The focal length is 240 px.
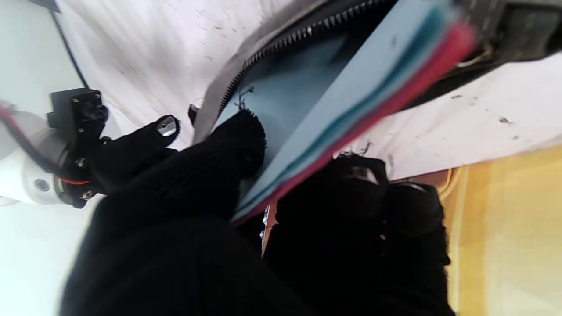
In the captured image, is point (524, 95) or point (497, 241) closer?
point (524, 95)

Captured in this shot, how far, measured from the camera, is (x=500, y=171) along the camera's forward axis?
0.41 metres

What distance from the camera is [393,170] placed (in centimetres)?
52.4

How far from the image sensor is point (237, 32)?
0.27 meters

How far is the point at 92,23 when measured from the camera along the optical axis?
1.000 ft

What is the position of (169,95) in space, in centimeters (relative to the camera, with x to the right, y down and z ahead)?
(-19.5, -11.6, 42.4)

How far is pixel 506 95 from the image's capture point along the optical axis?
0.903 feet

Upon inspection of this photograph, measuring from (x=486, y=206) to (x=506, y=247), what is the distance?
0.07 metres

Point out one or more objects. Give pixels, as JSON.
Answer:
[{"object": "zipper", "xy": [281, 48]}]

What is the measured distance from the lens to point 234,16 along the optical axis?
0.26 metres

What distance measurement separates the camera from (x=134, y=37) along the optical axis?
313mm

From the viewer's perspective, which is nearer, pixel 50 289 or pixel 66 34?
pixel 66 34

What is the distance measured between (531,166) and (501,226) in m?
0.11

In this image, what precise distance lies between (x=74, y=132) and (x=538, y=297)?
0.57 meters

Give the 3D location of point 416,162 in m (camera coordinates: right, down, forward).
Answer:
(0.269, 0.003, 0.468)

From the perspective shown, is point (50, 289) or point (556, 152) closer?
point (556, 152)

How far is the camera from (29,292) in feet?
1.80
